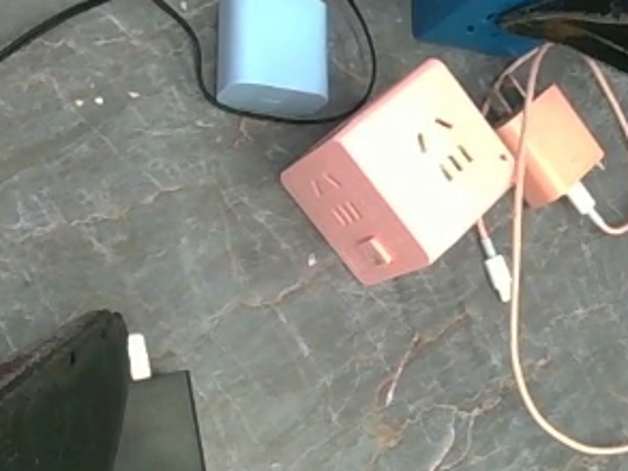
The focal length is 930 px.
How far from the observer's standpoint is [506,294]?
41.2cm

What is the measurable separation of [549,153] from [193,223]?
0.16m

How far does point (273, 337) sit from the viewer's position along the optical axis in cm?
36.8

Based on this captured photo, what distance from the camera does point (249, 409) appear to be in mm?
358

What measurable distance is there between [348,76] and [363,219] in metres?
0.09

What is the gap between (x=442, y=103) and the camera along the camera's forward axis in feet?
1.15

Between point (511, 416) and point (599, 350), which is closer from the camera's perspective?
point (511, 416)

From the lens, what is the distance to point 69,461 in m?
0.13

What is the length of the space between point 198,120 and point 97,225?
0.06 metres

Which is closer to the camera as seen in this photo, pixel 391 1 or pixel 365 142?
pixel 365 142

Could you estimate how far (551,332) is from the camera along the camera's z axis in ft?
1.39

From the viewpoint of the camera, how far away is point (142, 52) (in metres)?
0.37

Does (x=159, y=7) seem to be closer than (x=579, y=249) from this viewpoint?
Yes

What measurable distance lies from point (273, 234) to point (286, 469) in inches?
3.62

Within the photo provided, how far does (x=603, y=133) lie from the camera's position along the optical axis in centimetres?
46.0

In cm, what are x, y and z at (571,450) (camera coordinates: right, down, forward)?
(11.7, 9.8, 41.4)

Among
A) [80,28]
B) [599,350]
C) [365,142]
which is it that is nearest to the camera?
[365,142]

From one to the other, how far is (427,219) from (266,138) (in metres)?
0.08

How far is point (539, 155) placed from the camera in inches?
15.97

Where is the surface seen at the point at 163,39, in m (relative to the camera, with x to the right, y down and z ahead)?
(-0.059, -0.078, 0.374)

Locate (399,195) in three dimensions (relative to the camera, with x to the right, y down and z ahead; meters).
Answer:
(0.032, -0.014, 0.334)

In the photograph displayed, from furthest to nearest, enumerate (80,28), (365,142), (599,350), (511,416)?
(599,350) → (511,416) → (80,28) → (365,142)

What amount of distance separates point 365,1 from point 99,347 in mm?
310
